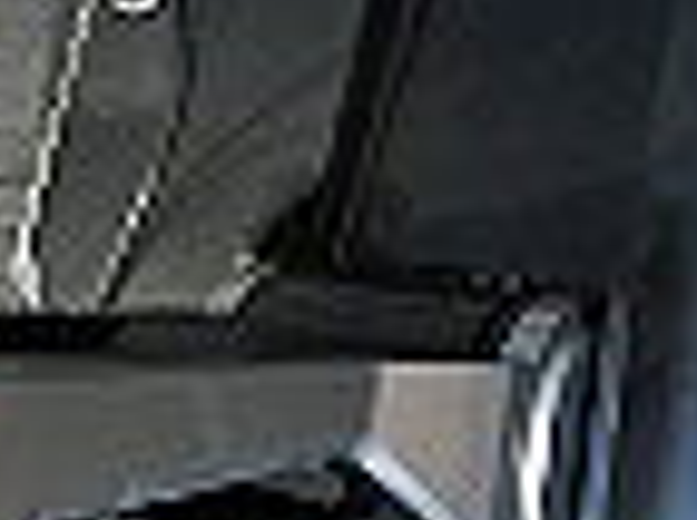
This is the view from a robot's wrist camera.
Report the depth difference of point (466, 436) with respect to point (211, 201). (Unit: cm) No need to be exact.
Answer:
-25
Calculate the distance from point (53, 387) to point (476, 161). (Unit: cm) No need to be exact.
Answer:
35
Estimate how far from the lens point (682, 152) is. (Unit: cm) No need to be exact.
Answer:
41
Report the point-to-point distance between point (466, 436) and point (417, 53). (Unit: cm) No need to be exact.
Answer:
30
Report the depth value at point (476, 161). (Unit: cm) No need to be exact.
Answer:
50
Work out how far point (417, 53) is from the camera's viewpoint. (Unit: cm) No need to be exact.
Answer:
54
